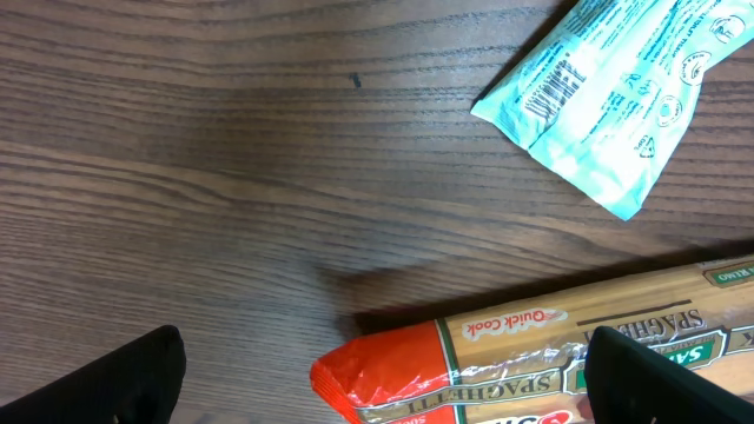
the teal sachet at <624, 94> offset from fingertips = Right: 4.0 in, up: 1.9 in, forward: 3.7 in.
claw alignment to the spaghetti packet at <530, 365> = Right: 2.9 in, down: 2.9 in.
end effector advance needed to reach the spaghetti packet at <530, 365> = 2.4 in.
